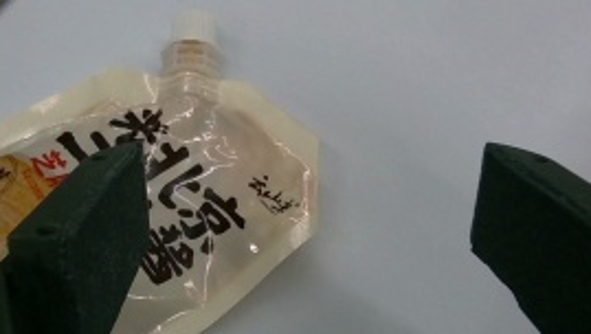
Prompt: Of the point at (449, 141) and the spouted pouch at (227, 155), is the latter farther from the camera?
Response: nope

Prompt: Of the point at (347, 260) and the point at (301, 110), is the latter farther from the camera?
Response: yep

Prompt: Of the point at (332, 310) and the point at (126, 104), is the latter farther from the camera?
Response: yep

